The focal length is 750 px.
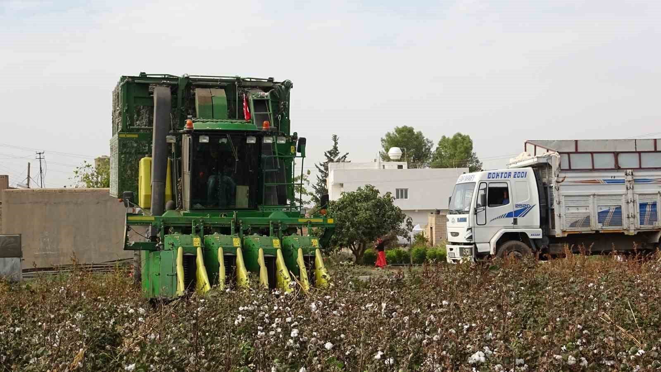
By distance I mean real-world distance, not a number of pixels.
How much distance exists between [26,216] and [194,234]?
15554 millimetres

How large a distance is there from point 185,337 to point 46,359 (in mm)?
1217

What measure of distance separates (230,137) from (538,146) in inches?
483

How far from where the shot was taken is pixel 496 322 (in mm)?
6152

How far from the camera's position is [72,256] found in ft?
75.5

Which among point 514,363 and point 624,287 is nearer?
point 514,363

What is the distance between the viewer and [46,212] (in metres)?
24.8

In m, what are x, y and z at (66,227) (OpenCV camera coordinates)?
(-8.71, 1.37, 24.91)

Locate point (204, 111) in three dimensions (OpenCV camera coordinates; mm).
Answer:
(-2342, -1384, 14000)

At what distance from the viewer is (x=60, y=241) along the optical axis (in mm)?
24766

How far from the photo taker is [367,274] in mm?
11094

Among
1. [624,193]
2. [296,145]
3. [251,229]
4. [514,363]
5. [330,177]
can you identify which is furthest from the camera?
[330,177]

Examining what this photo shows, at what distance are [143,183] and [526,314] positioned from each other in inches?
331

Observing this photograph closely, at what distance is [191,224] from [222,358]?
262 inches

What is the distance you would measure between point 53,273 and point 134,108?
4.82m

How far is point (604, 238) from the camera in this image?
20969 mm

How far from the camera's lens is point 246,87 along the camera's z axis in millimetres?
14750

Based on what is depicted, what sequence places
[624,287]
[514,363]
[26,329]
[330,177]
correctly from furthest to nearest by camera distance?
[330,177]
[624,287]
[26,329]
[514,363]

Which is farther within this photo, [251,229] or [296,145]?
[296,145]

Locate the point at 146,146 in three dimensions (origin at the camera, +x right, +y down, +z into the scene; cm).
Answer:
(-350, -75, 1430)

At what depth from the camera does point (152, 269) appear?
11.3m

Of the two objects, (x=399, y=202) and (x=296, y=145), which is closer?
(x=296, y=145)

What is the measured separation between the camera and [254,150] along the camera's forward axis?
42.4ft
